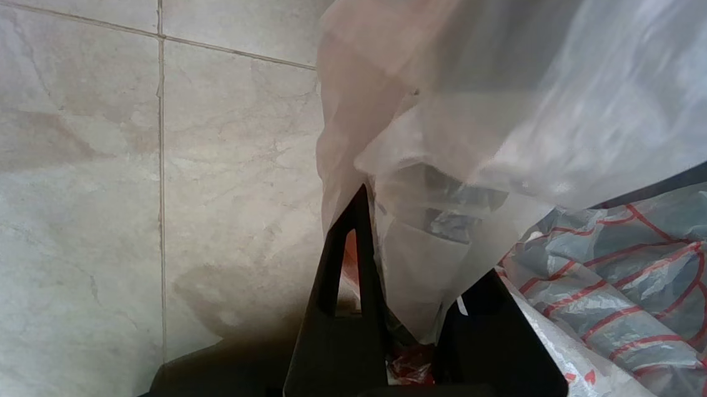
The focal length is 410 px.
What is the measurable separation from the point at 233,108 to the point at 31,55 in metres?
0.14

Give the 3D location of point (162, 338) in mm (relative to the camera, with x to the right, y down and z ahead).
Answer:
(-237, 172, 491)

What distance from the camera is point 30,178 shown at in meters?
0.34

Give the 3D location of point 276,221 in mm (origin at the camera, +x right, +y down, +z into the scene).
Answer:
(-80, 23, 413)

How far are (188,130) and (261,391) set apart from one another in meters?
0.31

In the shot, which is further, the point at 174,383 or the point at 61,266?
the point at 174,383

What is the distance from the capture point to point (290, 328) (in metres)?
0.52

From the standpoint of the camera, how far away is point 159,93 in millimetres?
319

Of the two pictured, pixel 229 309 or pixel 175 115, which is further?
pixel 229 309

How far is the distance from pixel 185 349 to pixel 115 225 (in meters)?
0.21

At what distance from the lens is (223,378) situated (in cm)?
47.8

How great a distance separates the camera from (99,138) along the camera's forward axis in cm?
33.2

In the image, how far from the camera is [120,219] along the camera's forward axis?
381 millimetres

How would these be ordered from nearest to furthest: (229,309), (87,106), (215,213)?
(87,106) → (215,213) → (229,309)

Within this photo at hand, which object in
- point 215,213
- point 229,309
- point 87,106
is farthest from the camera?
point 229,309

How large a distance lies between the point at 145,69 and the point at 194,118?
0.163 ft

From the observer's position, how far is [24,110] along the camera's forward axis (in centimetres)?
31.1

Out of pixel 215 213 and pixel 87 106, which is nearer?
pixel 87 106

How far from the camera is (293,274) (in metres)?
0.46

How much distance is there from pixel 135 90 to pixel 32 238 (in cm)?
19.3

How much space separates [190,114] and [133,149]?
0.06m

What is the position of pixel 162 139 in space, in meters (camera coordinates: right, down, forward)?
(-0.162, -0.050, 0.341)

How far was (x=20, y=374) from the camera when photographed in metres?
0.48
